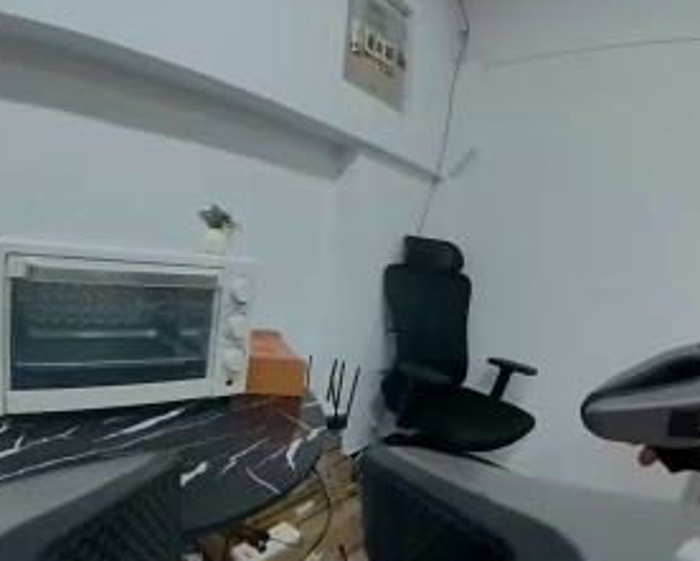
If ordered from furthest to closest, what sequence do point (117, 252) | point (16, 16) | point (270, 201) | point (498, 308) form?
point (498, 308), point (270, 201), point (16, 16), point (117, 252)

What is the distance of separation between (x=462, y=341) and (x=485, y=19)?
5.910 feet

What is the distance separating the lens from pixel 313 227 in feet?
5.024

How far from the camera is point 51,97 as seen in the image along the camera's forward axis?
742 mm

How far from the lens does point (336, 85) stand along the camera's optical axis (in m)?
1.321

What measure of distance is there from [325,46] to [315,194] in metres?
0.567

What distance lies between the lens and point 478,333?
1.953 metres

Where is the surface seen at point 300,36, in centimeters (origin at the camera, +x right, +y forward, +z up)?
(-14.5, 116.4, 83.4)

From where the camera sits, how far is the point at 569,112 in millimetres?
1696

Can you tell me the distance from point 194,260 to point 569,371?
1.737 metres

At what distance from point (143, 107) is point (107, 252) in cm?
70.7

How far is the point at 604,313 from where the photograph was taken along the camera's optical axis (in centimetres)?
160.0

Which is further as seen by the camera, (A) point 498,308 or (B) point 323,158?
(A) point 498,308

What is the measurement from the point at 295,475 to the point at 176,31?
1066 mm

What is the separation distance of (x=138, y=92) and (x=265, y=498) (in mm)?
1079

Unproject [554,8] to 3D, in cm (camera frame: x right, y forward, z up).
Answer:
(113.4, 170.2, 140.4)

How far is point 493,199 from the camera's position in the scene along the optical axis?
1.926 metres

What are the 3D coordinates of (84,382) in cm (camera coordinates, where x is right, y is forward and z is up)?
(-38.7, 47.4, -15.7)

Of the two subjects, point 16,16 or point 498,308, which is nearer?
point 16,16

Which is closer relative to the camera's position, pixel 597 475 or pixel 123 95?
pixel 123 95

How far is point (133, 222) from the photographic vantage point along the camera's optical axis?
970 mm

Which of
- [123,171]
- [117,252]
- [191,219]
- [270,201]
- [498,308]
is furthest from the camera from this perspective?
[498,308]

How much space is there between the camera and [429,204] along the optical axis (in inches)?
79.26
